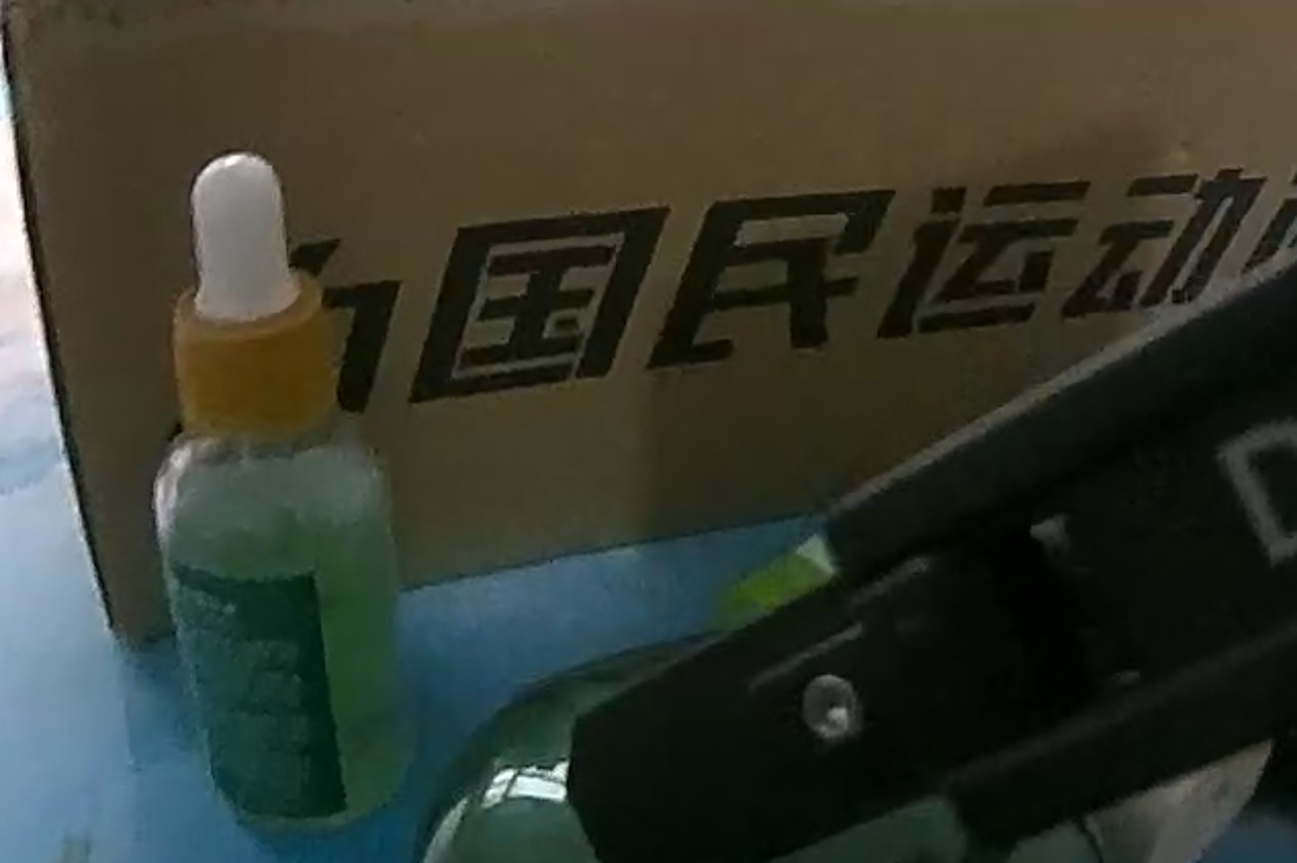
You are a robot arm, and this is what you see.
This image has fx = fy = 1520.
Q1. Would the green dropper bottle @ (275, 571) be too wide for fingers opened to 0.7 inches?
A1. yep

Q2. Would moving the green dropper bottle @ (275, 571) left or right bring it to the horizontal centre of the image?
A2. right

